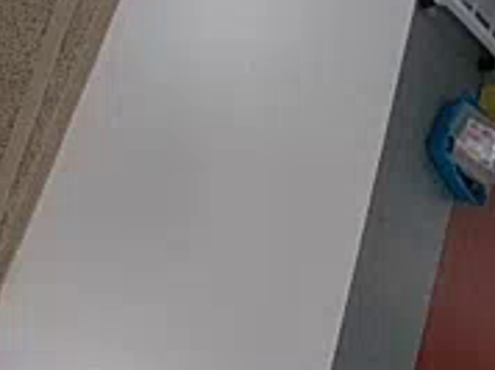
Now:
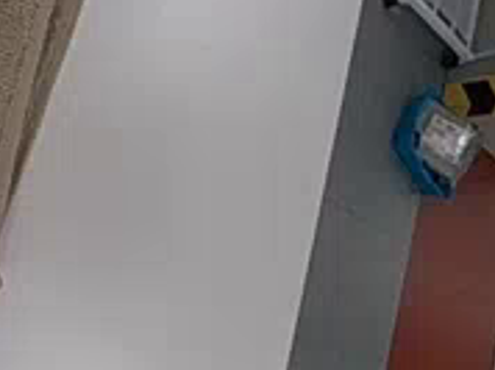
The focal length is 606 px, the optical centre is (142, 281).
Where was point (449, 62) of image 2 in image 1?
[486, 65]
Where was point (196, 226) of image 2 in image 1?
[236, 248]
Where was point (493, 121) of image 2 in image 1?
out of view
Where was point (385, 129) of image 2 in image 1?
[418, 133]
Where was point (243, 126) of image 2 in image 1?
[287, 143]
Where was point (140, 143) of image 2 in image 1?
[182, 162]
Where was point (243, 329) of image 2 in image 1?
[282, 354]
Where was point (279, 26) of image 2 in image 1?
[327, 38]
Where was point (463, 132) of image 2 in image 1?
out of view
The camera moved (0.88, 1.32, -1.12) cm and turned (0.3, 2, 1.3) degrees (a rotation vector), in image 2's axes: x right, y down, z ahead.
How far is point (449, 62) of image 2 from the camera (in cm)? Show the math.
Match in image 1: (486, 65)
Lens distortion: small
Without the rotation = (486, 65) rotated by (-0.3, -2, -1.3) degrees = (453, 65)
Shift in x = 453 - 449 = 4 px, too small to triangulate
Estimated depth ≈ 203.2 cm
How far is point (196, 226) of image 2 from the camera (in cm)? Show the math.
Match in image 1: (236, 248)
Lens distortion: small
Without the rotation = (236, 248) rotated by (-0.3, -2, -1.3) degrees = (214, 249)
Shift in y = 249 - 226 = 23 px
Pixels from centre = 249 - 281 = -32 px
Depth = (focal length * move down - pixels from centre * move ahead) / shift = (606 * 1.32 - (-32) * (-1.12)) / 23 = (799.92 - 35.84) / 23 = 764.08 / 23 = 33.2 cm
